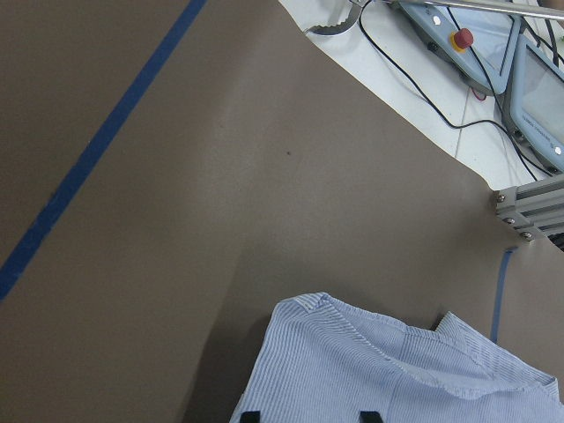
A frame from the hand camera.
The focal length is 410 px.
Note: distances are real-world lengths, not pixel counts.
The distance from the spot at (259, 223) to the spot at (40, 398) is 16.9 cm.
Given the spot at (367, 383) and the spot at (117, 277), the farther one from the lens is the spot at (367, 383).
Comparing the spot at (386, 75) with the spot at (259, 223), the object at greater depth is the spot at (386, 75).
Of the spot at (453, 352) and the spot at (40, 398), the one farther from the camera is the spot at (453, 352).
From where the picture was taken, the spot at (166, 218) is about 27.0 cm away.
